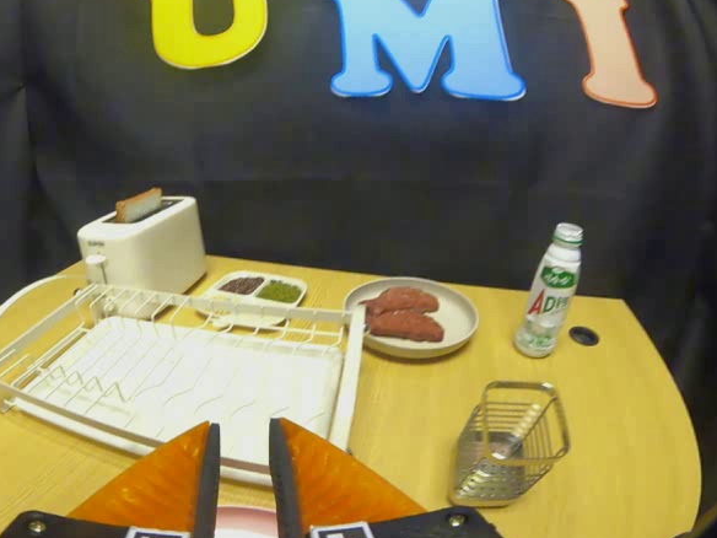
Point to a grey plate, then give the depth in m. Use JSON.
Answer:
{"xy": [458, 321], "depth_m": 0.575}

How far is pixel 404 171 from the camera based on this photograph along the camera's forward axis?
2.241ft

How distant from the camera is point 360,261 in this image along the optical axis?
76.1 centimetres

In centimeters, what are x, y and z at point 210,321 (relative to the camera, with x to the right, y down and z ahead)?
(-20.5, 8.6, 53.4)

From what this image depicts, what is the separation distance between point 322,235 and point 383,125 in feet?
0.84

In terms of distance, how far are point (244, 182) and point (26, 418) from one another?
1.953 ft

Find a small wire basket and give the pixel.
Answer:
(510, 444)

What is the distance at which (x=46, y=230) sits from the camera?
77.9 centimetres

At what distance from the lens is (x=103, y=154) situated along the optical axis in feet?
2.40

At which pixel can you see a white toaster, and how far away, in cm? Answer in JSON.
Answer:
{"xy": [144, 246], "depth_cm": 49.5}

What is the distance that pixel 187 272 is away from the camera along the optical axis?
0.62m

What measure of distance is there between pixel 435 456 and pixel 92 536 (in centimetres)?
35.2

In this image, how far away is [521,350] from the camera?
516 millimetres

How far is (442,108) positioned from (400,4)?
0.751ft

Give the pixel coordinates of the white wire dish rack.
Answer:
(172, 372)

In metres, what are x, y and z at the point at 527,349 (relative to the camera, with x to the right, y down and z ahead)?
(0.236, 0.120, 0.505)

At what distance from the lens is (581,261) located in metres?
0.69

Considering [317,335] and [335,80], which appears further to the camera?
[335,80]

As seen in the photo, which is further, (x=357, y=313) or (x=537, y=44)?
(x=537, y=44)

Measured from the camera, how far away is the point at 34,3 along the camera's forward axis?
1.660ft

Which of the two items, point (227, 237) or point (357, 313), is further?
point (227, 237)

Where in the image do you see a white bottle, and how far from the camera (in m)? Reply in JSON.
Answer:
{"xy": [549, 289], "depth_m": 0.465}
